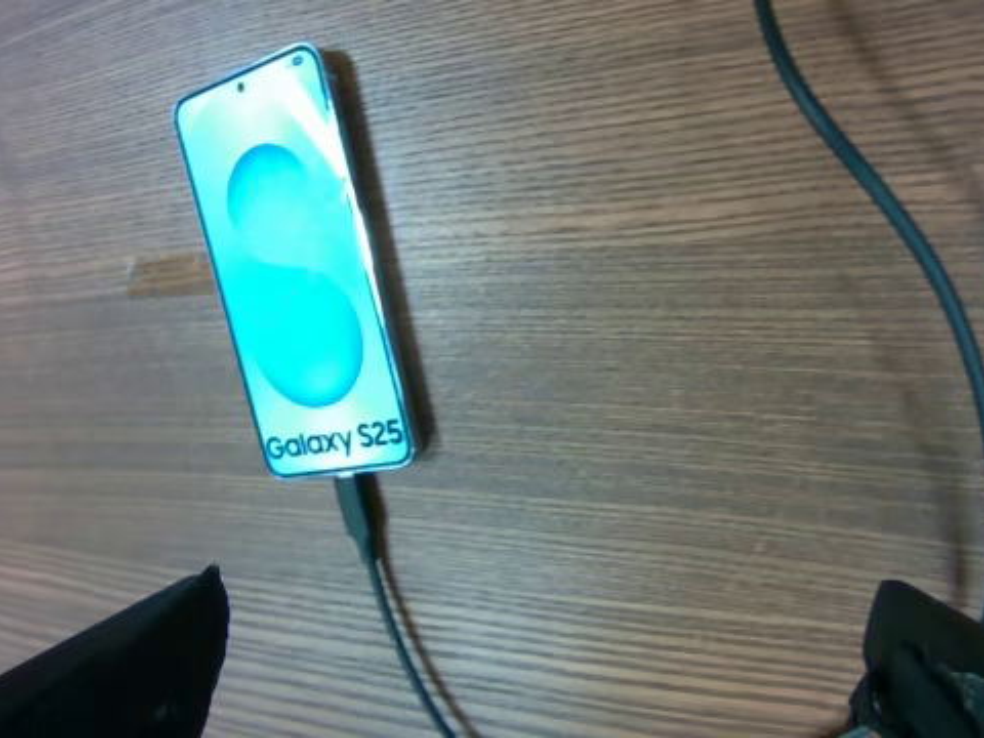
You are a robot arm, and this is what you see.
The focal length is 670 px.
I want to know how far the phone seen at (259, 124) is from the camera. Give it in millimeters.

229 mm

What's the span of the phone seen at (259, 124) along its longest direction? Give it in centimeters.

14.5 cm

